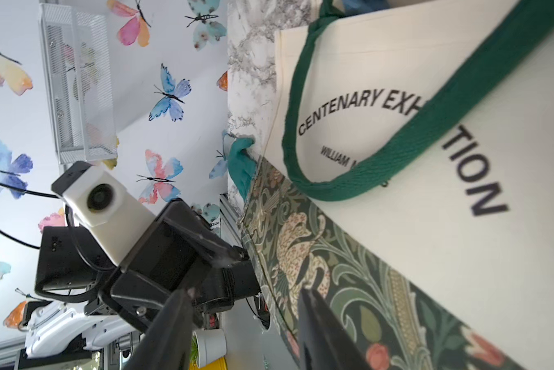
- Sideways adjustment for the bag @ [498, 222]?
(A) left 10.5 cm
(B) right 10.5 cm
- B
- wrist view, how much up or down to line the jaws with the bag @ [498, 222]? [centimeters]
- up 1.4 cm
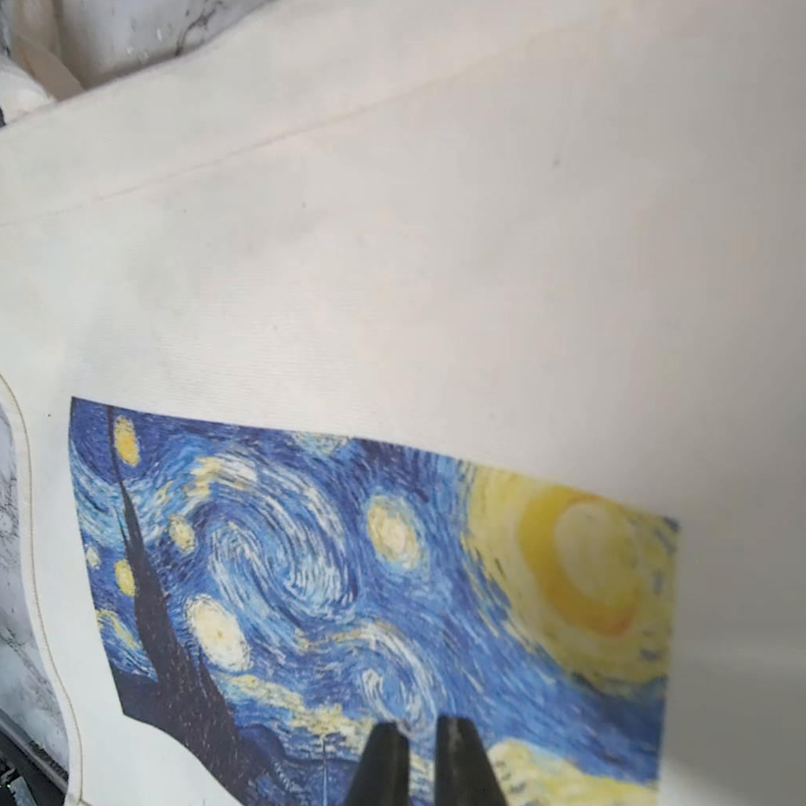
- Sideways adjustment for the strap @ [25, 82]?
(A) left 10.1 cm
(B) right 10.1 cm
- A
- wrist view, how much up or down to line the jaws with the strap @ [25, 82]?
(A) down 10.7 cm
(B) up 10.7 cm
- B
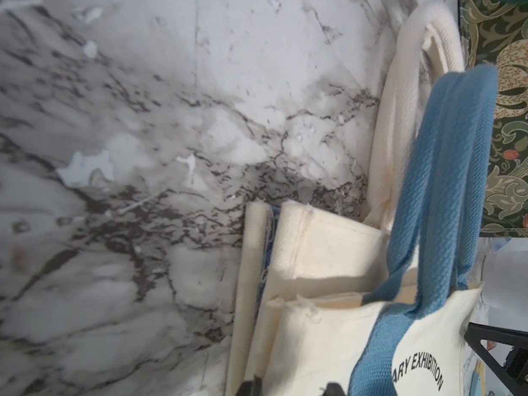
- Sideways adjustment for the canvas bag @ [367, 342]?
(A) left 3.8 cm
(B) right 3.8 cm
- B
